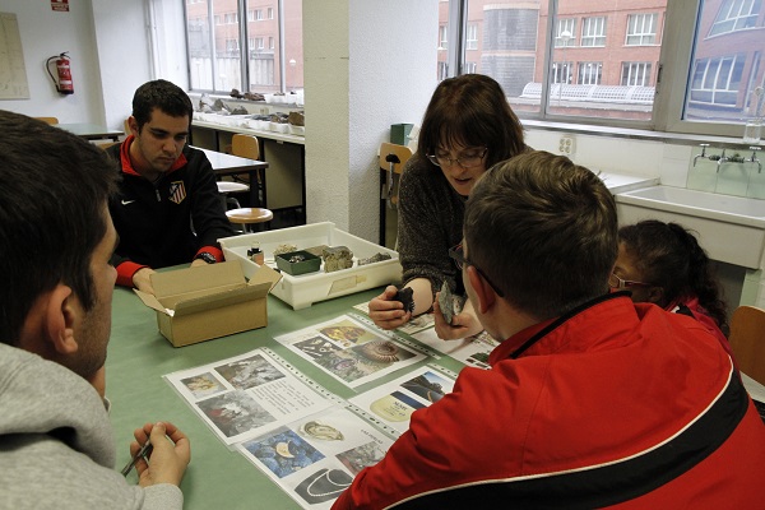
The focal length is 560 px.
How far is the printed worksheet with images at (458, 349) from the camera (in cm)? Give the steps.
Endpoints: (411, 335), (494, 349)
True size ≈ 20.3 cm
Size in pixels = sqrt((494 - 411)^2 + (349 - 335)^2) = 84 px
Depth = focal length * true size / size in pixels = 560 * 20.3 / 84 = 135.3 cm
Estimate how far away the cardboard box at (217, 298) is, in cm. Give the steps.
Endpoints: (141, 300), (280, 276)
True size ≈ 34.8 cm
Size in pixels = sqrt((280 - 141)^2 + (300 - 276)^2) = 141 px
Depth = focal length * true size / size in pixels = 560 * 34.8 / 141 = 138.2 cm
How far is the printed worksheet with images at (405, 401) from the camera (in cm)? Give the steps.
Endpoints: (371, 417), (455, 380)
True size ≈ 18.5 cm
Size in pixels = sqrt((455 - 371)^2 + (417 - 380)^2) = 92 px
Depth = focal length * true size / size in pixels = 560 * 18.5 / 92 = 112.6 cm
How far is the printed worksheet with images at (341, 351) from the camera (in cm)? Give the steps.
Endpoints: (275, 337), (425, 357)
True size ≈ 35.7 cm
Size in pixels = sqrt((425 - 275)^2 + (357 - 337)^2) = 151 px
Depth = focal length * true size / size in pixels = 560 * 35.7 / 151 = 132.4 cm
